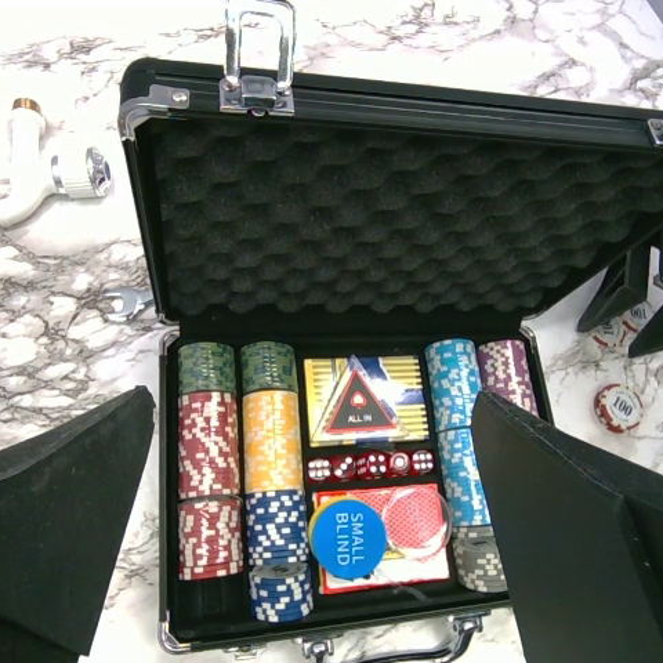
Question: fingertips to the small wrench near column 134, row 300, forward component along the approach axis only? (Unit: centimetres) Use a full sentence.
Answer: Only counting the approach direction, the small wrench near column 134, row 300 is forward of the fingertip plane by 21.0 centimetres.

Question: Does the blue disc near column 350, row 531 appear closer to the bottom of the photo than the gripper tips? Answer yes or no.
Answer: Yes.

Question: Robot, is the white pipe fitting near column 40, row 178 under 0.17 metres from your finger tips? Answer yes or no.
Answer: No

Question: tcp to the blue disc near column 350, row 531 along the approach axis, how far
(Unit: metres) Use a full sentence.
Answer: The gripper's remaining advance to be level with the blue disc near column 350, row 531 is 0.050 metres.

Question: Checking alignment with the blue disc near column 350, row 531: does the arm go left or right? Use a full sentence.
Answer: The side of the gripper that the blue disc near column 350, row 531 is on is the right.

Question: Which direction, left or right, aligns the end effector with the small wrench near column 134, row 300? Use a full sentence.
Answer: From the hand's current position, the small wrench near column 134, row 300 is to the left.

